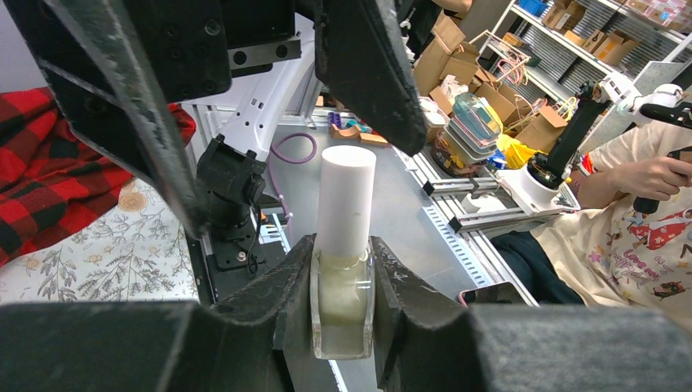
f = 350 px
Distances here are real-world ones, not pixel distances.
### Work out how far the spot at (583, 285) is from the spot at (441, 220). Use a full sentence.
Taking depth into account, the spot at (583, 285) and the spot at (441, 220) are 36.3 centimeters apart.

### Compute the norm of the vector from the white cap seen at (346, 200) to the spot at (192, 25). Use a full sentence.
The estimated distance from the spot at (192, 25) to the white cap seen at (346, 200) is 9.1 centimeters.

### The white cap seen at (346, 200) is how far from the camera? Use a full sentence.
Looking through the camera, the white cap seen at (346, 200) is about 10.0 centimeters away.

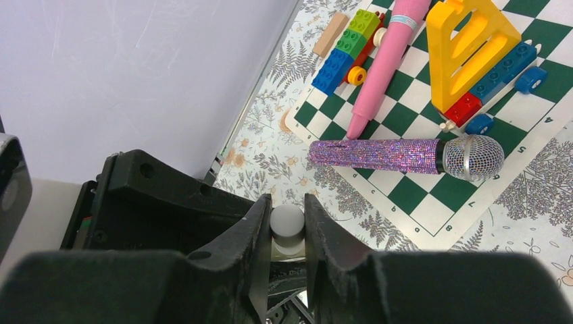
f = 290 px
### Work out how far the spot at (165, 143) is from the sparkly purple microphone seen at (405, 154). Use a full sentence.
Taking depth into account, the spot at (165, 143) and the sparkly purple microphone seen at (405, 154) are 49.9 centimeters apart.

### Compute the norm of the vector from the chessboard seen at (520, 111) to the pink tube seen at (385, 61). Use a full sentence.
The estimated distance from the pink tube seen at (385, 61) to the chessboard seen at (520, 111) is 16.8 centimeters.

### The pink tube seen at (385, 61) is how far from the camera? Use a full sentence.
Looking through the camera, the pink tube seen at (385, 61) is about 39.6 centimeters away.

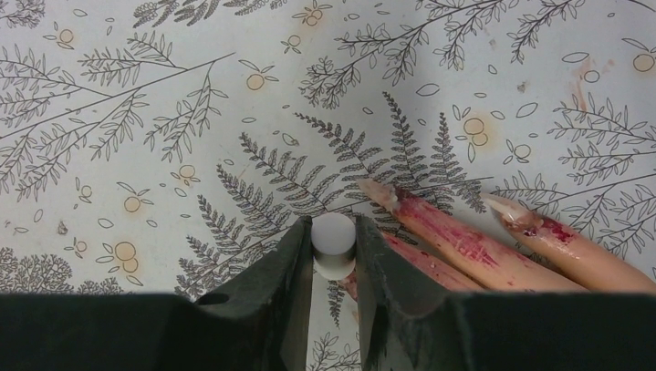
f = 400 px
### Work out how far the small white brush cap seen at (334, 242) is from the nails seen at (384, 193). Use a full sentence.
Taking depth into account, the small white brush cap seen at (334, 242) and the nails seen at (384, 193) are 5.2 centimeters apart.

### Compute the norm of the vector from the spot at (184, 88) to the spot at (202, 31). Use a full sentence.
The estimated distance from the spot at (202, 31) to the spot at (184, 88) is 3.0 centimeters.

### The spot at (473, 161) is how far from the camera? Use a full sentence.
Looking through the camera, the spot at (473, 161) is about 17.9 centimeters away.

